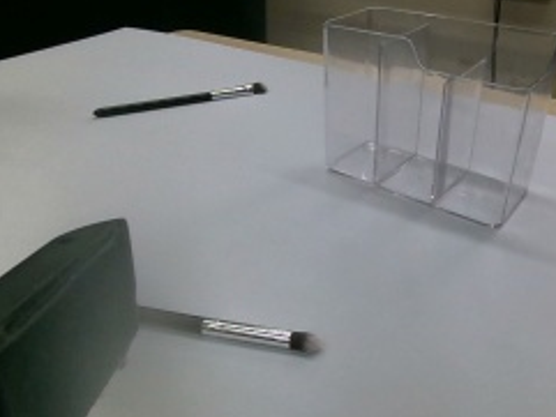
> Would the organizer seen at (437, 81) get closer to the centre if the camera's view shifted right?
yes
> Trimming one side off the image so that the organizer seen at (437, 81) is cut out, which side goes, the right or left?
right
